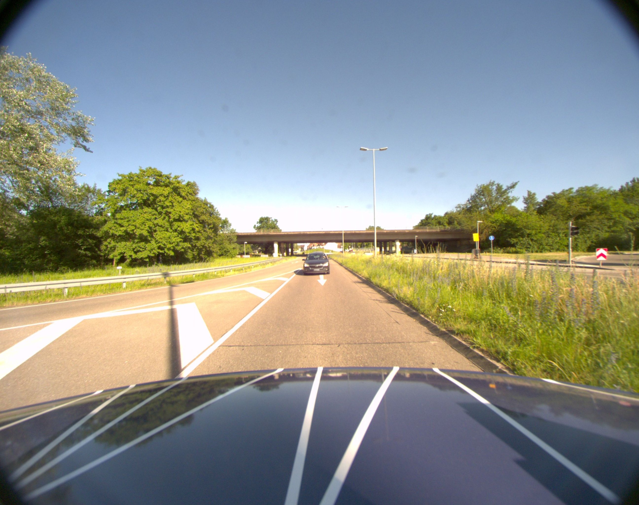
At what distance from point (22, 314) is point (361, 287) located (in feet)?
38.0

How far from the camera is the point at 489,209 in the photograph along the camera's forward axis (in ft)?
162

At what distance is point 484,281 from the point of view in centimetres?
566

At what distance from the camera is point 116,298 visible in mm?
9745

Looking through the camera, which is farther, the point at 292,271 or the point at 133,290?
the point at 292,271

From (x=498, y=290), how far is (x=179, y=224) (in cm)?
2654

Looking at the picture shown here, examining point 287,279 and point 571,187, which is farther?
point 571,187

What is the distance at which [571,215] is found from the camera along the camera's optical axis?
153 feet

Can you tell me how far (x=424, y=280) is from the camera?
7416 millimetres

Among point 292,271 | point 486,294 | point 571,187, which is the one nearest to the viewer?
point 486,294

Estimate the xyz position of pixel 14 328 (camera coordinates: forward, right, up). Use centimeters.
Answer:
(560, -765, -184)

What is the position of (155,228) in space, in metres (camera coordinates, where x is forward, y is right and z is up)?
(22.39, -16.49, 2.67)

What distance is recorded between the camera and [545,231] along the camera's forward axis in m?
45.9

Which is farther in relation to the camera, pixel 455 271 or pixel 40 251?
pixel 40 251

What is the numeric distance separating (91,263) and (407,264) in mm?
36265

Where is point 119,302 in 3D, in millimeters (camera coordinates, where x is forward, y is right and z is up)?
(8901, -7990, -1869)

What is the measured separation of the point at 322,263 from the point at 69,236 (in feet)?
99.3

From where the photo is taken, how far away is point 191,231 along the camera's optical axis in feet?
82.4

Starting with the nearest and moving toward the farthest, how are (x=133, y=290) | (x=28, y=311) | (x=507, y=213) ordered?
(x=28, y=311), (x=133, y=290), (x=507, y=213)

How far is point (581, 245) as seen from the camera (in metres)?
44.0

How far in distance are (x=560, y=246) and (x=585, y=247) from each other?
471 centimetres

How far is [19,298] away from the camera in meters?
8.89

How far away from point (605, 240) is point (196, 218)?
239ft
